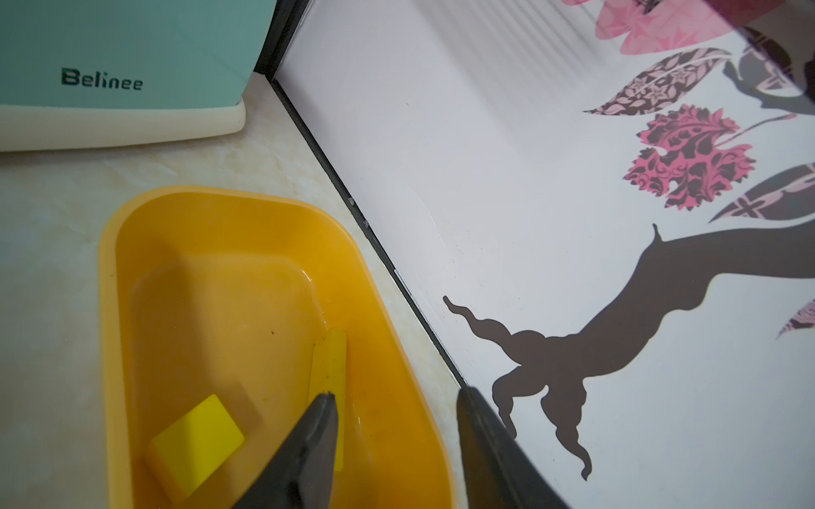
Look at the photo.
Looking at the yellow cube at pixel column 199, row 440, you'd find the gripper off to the right in this shot.
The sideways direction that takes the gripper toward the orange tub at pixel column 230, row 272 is left.
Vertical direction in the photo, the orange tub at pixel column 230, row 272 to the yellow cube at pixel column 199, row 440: down.
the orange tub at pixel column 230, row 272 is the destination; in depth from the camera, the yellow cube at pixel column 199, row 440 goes farther
